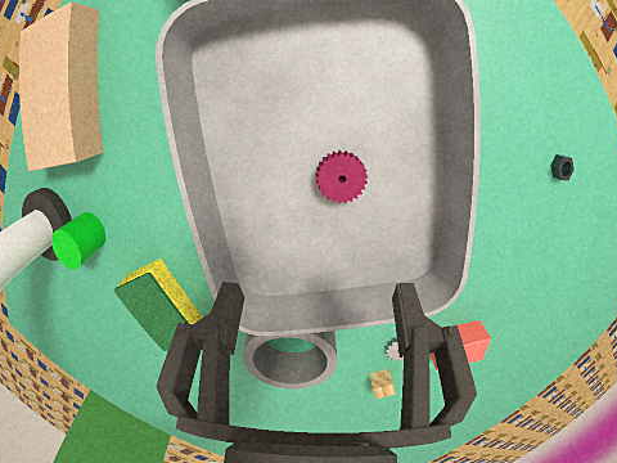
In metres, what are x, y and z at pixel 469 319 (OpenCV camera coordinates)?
(0.202, 0.111, 0.315)

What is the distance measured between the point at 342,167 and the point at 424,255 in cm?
12.7

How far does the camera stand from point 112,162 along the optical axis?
0.777 ft

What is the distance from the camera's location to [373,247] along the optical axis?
0.882ft

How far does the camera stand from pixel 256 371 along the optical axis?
0.922ft

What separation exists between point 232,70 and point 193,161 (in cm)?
8.0

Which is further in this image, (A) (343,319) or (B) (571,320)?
(B) (571,320)

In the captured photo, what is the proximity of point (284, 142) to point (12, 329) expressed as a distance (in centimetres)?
260.7

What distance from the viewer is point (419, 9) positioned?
0.175m

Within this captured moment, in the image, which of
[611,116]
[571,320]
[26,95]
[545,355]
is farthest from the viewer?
[545,355]

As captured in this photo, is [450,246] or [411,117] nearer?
[411,117]

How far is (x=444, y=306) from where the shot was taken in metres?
0.233

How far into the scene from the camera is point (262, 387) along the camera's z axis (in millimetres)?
367

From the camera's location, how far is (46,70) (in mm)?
154

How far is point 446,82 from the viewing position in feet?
0.639

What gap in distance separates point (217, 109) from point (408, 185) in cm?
17.5

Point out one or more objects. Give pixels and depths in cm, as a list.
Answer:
- sponge (157, 301): 26.4 cm
- box (61, 88): 16.3 cm
- gear (341, 167): 22.0 cm
- block (382, 383): 33.0 cm
- nut (566, 170): 22.5 cm
- bin (304, 107): 21.7 cm

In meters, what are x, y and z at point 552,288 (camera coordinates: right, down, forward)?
(0.339, 0.080, 0.300)
